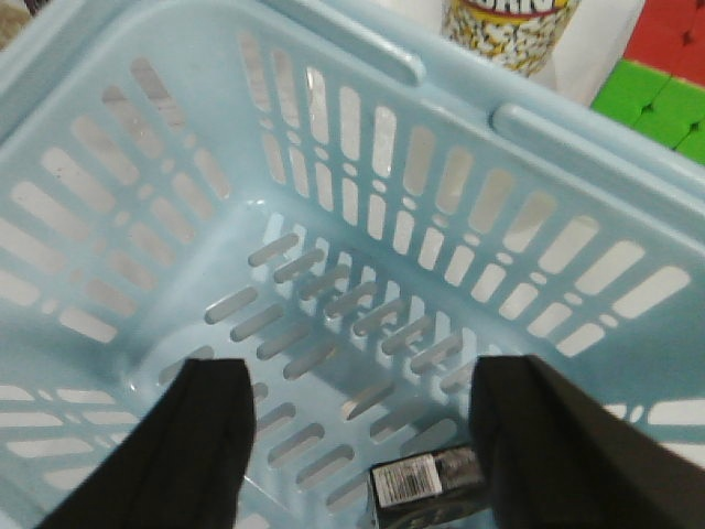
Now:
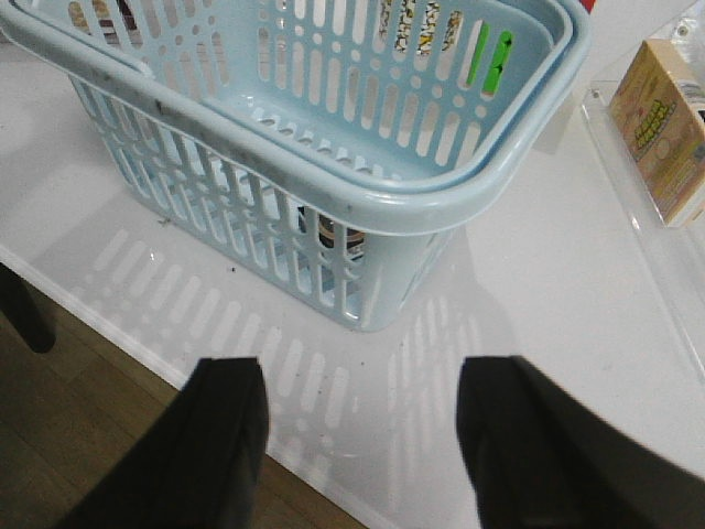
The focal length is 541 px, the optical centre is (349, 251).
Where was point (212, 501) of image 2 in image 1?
on the gripper
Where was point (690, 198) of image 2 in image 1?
out of view
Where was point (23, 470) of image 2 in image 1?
hidden
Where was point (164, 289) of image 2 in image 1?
out of view
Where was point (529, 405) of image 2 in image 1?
on the gripper
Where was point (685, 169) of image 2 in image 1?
out of view
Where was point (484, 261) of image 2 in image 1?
hidden
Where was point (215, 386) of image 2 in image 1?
on the gripper
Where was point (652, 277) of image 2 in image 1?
out of view
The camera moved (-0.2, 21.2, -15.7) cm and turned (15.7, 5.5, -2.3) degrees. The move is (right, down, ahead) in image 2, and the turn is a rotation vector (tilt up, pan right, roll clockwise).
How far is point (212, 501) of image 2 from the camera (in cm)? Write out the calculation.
In image 1: it moves with the camera, so can't triangulate
Estimated depth ≈ 7.2 cm
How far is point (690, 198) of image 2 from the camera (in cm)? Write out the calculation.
In image 1: out of view, so can't triangulate
Estimated depth ≈ 44.0 cm
